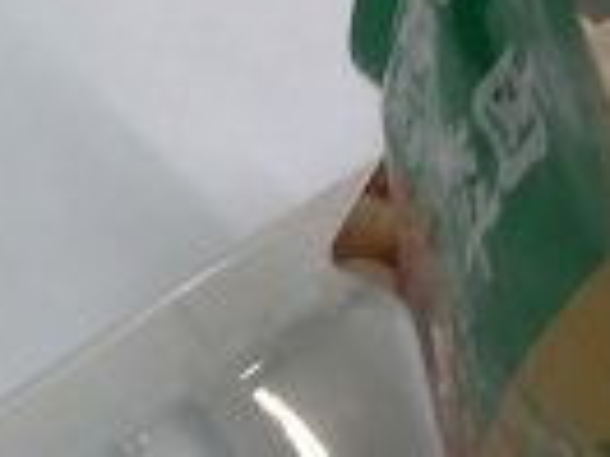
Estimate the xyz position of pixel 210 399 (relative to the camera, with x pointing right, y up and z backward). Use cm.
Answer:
(-2.8, -5.1, -31.4)

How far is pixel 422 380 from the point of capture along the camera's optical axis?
316mm

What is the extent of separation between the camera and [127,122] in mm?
370

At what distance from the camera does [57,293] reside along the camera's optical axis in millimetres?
337

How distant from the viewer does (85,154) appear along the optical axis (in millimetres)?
363

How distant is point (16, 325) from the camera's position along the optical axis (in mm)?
332

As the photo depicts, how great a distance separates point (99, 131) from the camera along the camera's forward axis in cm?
36.8

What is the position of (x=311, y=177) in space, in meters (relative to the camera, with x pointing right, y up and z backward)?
(0.003, 0.019, -0.356)

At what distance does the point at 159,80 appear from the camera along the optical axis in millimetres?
379

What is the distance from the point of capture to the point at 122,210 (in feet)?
1.153

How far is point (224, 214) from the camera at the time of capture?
0.350 metres

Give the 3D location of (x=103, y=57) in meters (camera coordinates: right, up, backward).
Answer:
(-0.076, 0.066, -0.384)
